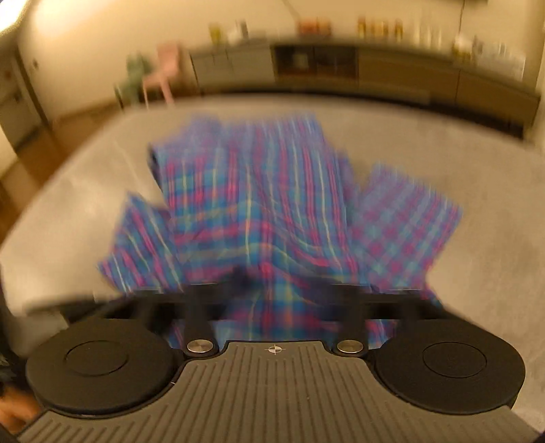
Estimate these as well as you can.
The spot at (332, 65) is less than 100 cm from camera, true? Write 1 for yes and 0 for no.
0
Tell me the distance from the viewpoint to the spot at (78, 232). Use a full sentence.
Looking through the camera, the spot at (78, 232) is about 40.4 cm away.
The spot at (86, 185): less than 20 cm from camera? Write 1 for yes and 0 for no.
0
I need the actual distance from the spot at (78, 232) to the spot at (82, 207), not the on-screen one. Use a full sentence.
In the real scene, the spot at (78, 232) and the spot at (82, 207) are separated by 9.1 cm, point to point.
